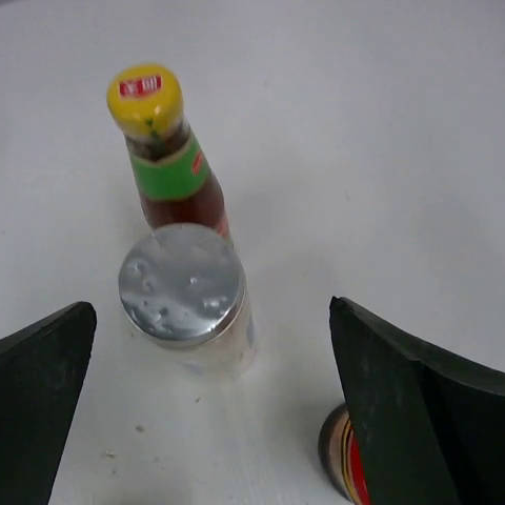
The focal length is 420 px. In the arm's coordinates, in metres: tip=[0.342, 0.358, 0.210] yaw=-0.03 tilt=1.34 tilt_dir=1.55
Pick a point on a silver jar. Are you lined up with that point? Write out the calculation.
Silver jar: at (184, 286)
Where the gripper would land if lowered vertically: (219, 337)
Offset right in the picture ≈ -0.015 m
Offset up in the picture ≈ 0.022 m
Picture right, in the arm's axes = (cos(yaw), sin(yaw)) = (cos(-0.03), sin(-0.03)) = (1.000, -0.030)
Picture up, in the arm's axes = (-sin(yaw), cos(yaw)) = (0.030, 1.000)
Move = offset right × picture right + offset up × picture up = -0.015 × (1.000, -0.030) + 0.022 × (0.030, 1.000) = (-0.014, 0.022) m
Target = tip + move = (0.342, 0.358) + (-0.014, 0.022) = (0.328, 0.380) m
Distance to move = √((-0.014)² + 0.022²) = 0.026 m
Lined up (within 0.02 m)? 0.026 ≥ 0.02, so no
